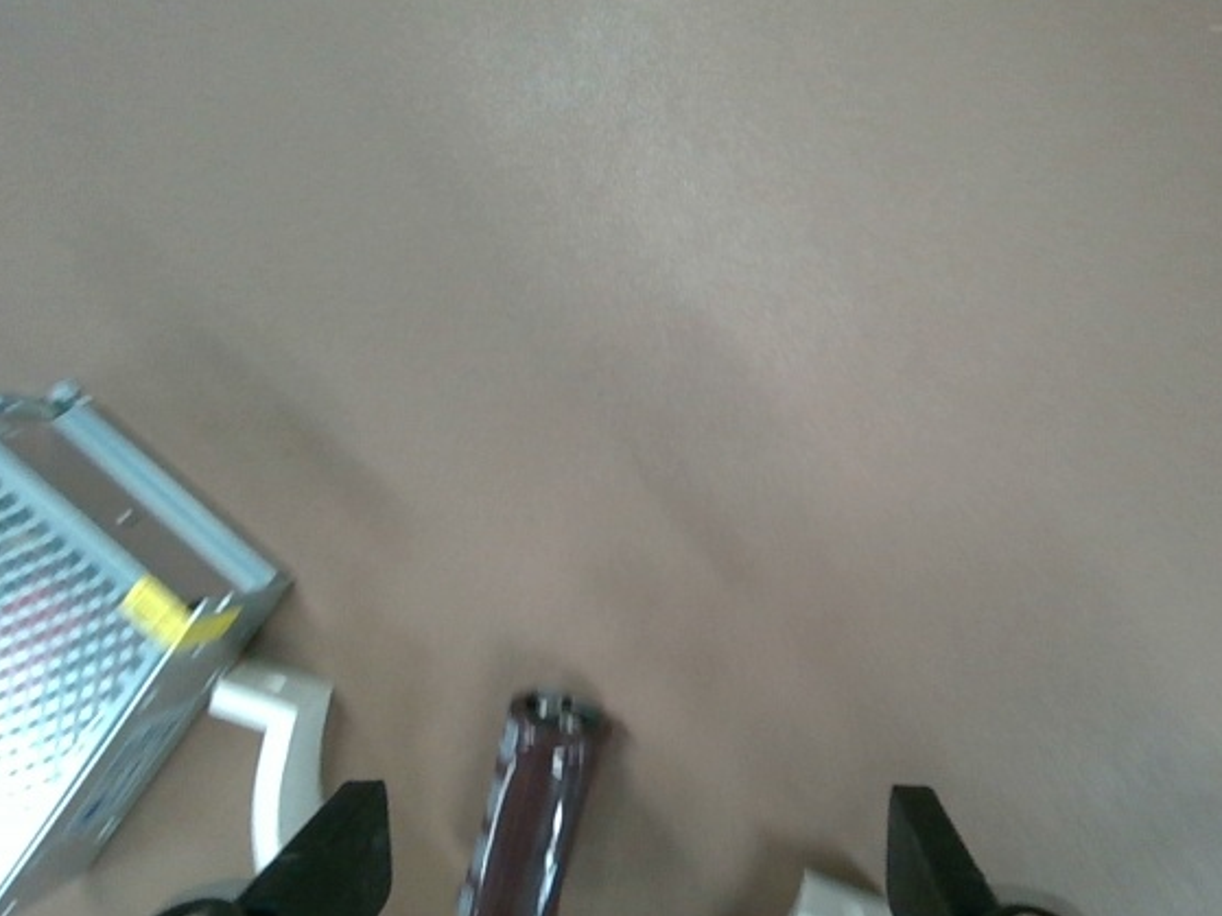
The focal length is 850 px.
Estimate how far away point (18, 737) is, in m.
0.230
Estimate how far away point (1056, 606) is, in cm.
22.3
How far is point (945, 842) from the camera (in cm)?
12.7
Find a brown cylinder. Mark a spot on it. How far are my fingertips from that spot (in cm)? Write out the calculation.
Where the fingertips would meet: pixel (638, 830), depth: about 16.4 cm
Brown cylinder: pixel (534, 816), depth: about 22.8 cm
Forward = object depth - fingertip depth = 22.8 - 16.4 = 6.4 cm
Right of the fingertips: about -3.2 cm
Down from the fingertips: about 2.0 cm
Distance = sqrt(forward^2 + right^2 + down^2) = sqrt(6.4^2 + (-3.2)^2 + 2.0^2) = 7.4 cm
